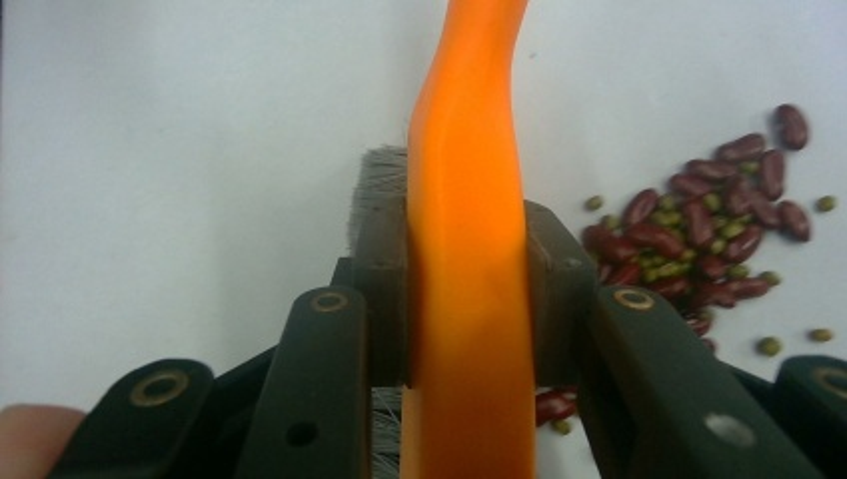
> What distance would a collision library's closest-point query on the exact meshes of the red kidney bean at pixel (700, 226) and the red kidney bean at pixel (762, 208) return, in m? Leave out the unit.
0.014
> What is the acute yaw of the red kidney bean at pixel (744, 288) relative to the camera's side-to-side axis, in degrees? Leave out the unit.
0
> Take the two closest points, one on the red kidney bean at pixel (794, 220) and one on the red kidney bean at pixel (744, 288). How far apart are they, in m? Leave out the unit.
0.017
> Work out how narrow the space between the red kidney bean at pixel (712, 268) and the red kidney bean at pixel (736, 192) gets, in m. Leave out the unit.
0.016
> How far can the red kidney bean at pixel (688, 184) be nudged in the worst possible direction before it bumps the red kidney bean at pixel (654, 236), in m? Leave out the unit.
0.015
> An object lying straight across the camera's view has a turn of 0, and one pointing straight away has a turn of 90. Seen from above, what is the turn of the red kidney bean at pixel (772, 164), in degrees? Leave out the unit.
80
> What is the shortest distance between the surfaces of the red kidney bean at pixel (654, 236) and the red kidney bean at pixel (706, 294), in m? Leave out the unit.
0.010
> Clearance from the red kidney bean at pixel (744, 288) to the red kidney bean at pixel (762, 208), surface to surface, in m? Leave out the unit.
0.016
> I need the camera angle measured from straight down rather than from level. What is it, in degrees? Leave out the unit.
16
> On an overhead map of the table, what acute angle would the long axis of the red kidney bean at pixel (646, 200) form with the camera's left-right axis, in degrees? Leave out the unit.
43
